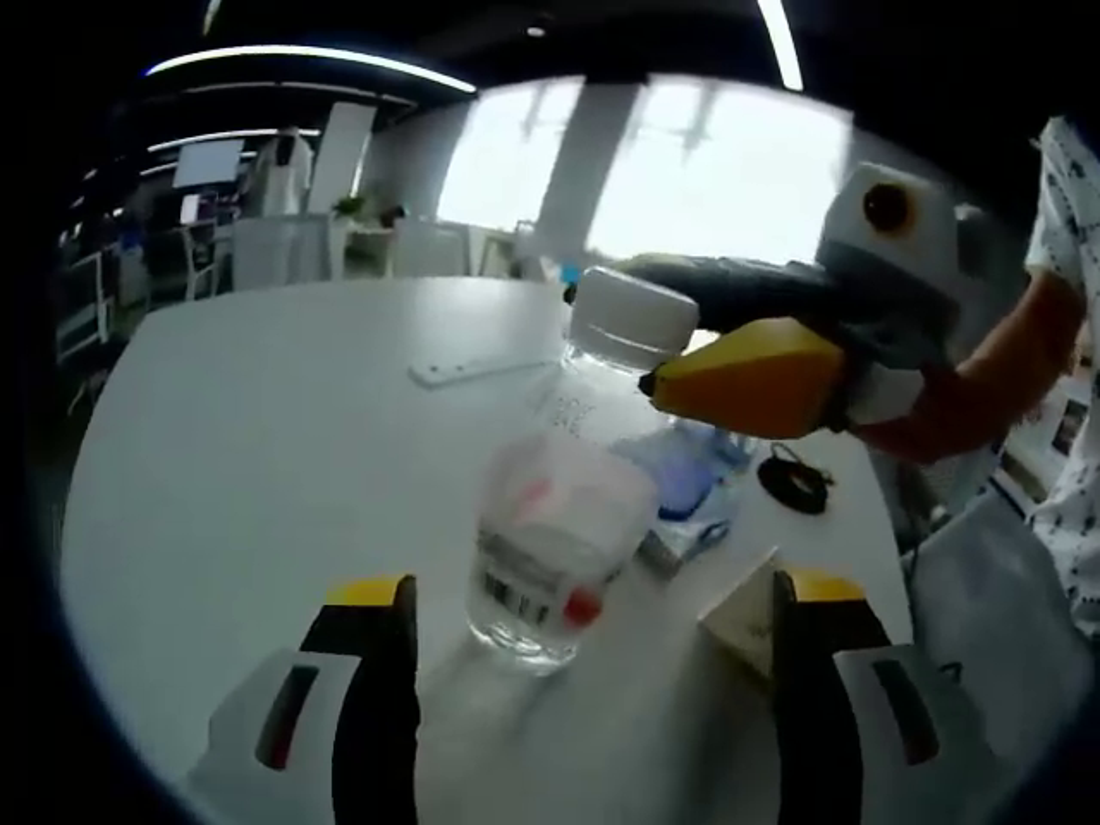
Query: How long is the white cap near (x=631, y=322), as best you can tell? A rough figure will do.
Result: 3 centimetres
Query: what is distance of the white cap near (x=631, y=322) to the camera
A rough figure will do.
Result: 8 centimetres
